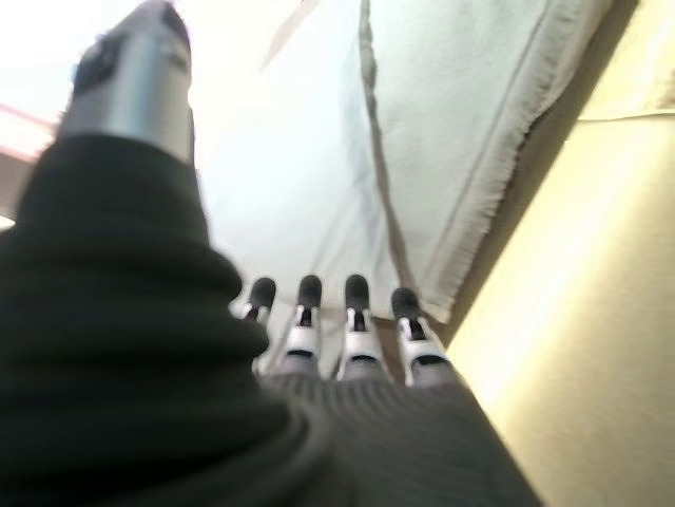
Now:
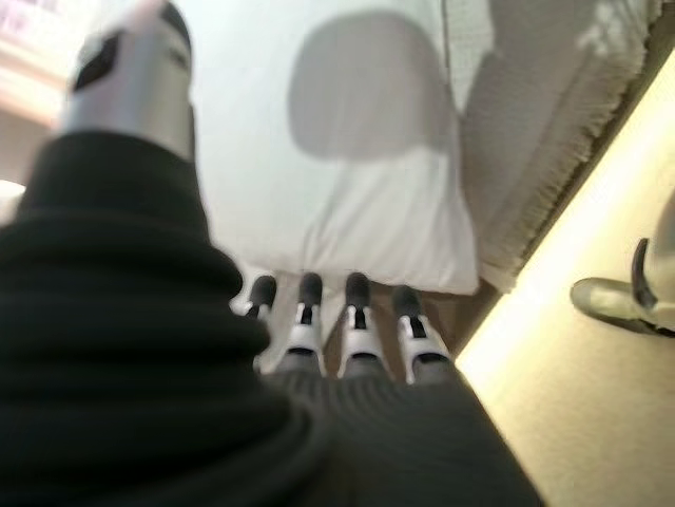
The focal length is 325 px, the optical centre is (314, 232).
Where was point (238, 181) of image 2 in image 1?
[268, 266]
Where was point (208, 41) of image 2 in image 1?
[258, 185]
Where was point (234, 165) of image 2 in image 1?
[266, 256]
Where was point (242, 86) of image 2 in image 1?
[273, 211]
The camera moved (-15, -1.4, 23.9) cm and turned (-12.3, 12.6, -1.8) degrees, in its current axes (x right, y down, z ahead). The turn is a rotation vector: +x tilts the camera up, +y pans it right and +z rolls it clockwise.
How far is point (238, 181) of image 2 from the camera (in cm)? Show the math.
In image 1: (268, 266)
Lens distortion: small
Corrected for the turn = (268, 266) rotated by (12.3, -12.6, 1.8) degrees = (191, 193)
Parallax in x = 191 - 238 = -47 px
Pixels from centre = 191 - 314 = -123 px
Depth = (focal length · move right - pixels from centre · move ahead) / parallax = (325 · (-15) - (-123) · 23.9) / (-47) = (-4875 - (-2939.7)) / (-47) = -1935.3 / (-47) = 41.2 cm
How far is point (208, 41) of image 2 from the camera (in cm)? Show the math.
In image 1: (258, 185)
Lens distortion: too large to triangulate
Depth ≈ 49.5 cm
